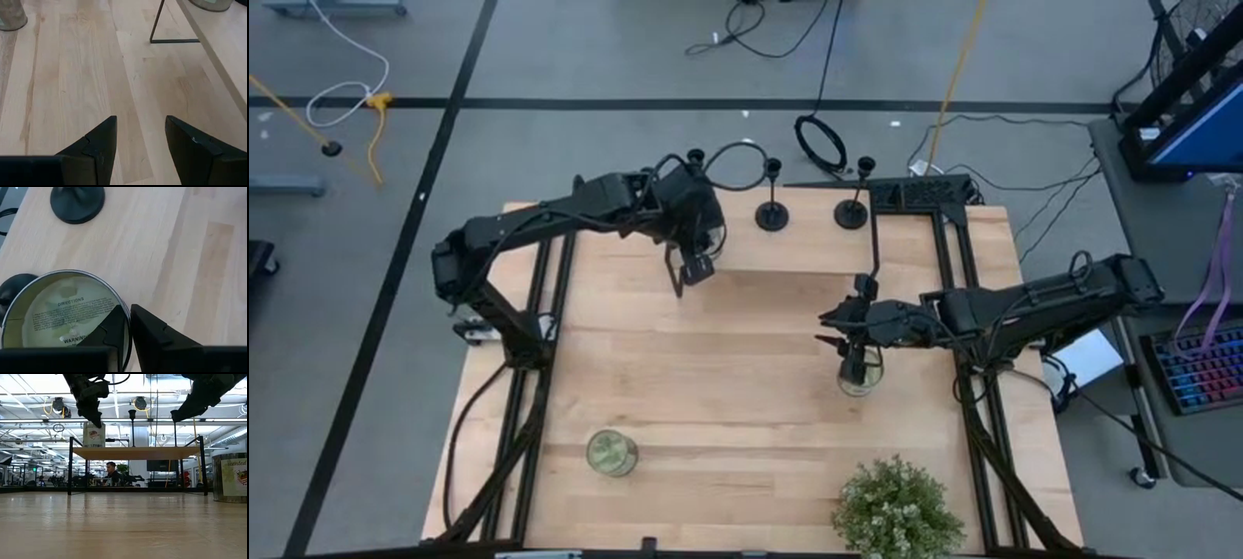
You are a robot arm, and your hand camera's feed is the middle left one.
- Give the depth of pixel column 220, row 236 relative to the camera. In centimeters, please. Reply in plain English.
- By my estimate, pixel column 220, row 236 is 33.8 cm from the camera.
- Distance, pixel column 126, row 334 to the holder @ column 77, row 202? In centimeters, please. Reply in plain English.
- Pixel column 126, row 334 and the holder @ column 77, row 202 are 16.2 cm apart.
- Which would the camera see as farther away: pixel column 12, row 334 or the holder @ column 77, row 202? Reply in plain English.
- Depth comparison of pixel column 12, row 334 and the holder @ column 77, row 202: the farther is the holder @ column 77, row 202.
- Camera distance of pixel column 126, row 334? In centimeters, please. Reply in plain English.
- Pixel column 126, row 334 lies at roughly 9.5 cm from the camera.
